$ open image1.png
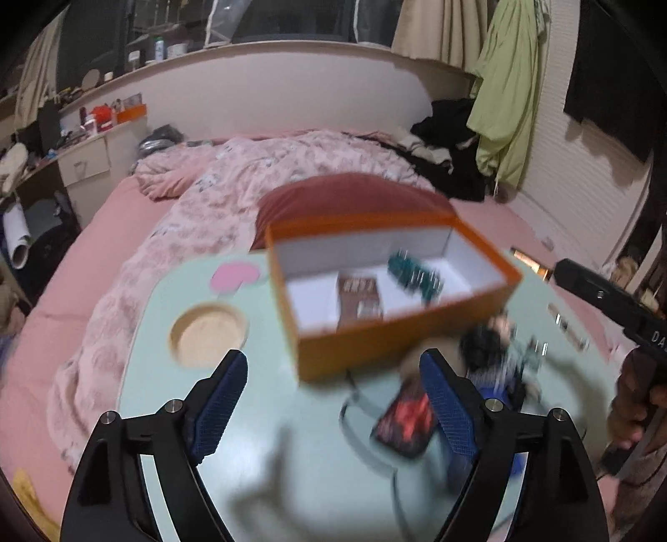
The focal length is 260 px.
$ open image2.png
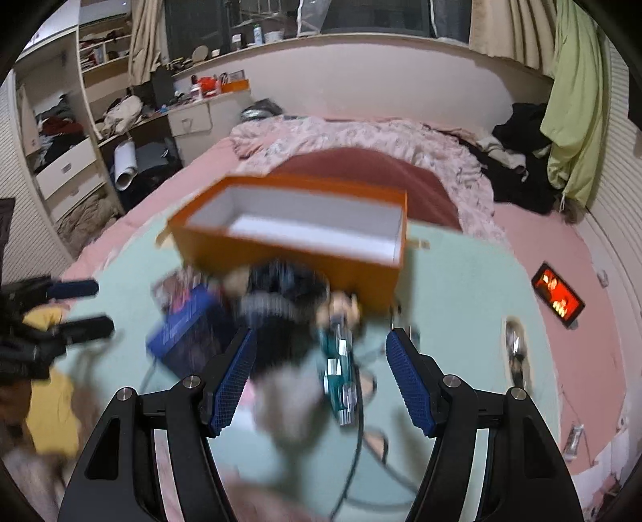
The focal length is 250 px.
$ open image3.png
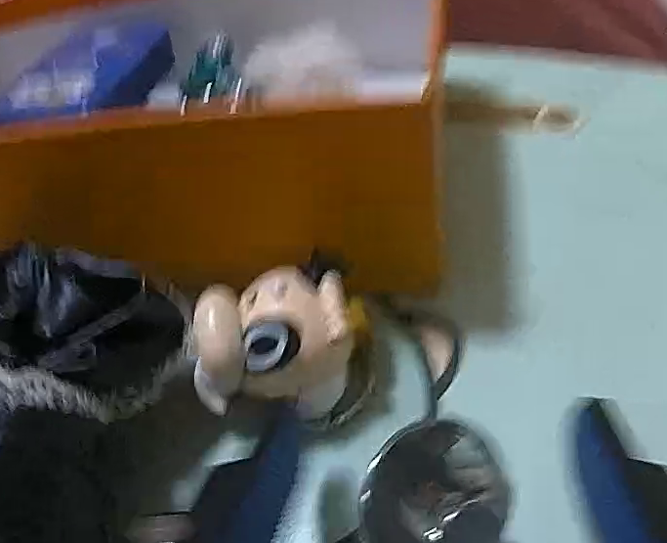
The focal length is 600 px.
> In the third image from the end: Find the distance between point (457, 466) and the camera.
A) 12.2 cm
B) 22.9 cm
A
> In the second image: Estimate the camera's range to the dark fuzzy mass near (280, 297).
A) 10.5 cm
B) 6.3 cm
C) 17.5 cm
C
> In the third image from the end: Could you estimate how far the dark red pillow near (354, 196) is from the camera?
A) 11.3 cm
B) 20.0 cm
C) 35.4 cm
C
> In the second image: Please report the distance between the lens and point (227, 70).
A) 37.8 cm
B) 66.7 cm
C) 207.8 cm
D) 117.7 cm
D
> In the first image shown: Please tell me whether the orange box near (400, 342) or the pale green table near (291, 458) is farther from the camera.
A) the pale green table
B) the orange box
B
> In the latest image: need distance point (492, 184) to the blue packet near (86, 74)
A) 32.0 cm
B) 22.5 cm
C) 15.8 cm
C
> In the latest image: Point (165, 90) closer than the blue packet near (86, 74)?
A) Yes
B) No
B
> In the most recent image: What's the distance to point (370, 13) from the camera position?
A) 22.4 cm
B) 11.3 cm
A
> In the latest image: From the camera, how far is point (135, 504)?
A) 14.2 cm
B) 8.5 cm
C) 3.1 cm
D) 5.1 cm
A
